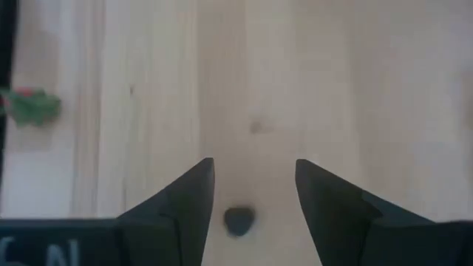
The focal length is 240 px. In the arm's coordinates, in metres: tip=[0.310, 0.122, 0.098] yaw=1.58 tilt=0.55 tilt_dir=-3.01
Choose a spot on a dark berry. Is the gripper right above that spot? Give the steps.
Dark berry: pixel (238, 221)
Going straight down, the gripper lands at: (256, 175)
Gap right in the picture ≈ -0.016 m
Gap up in the picture ≈ -0.038 m
Picture right, in the arm's axes = (cos(yaw), sin(yaw)) = (cos(1.58), sin(1.58)) = (-0.009, 1.000)
Picture up, in the arm's axes = (-sin(yaw), cos(yaw)) = (-1.000, -0.009)
Move = gap right × picture right + gap up × picture up = -0.016 × (-0.009, 1.000) + (-0.038) × (-1.000, -0.009) = (0.038, -0.016) m
New position = tip + move = (0.310, 0.122) + (0.038, -0.016) = (0.348, 0.106) m
Length of the move = √(0.038² + (-0.016)²) = 0.041 m
Lined up (within 0.02 m)? 0.041 ≥ 0.02, so no
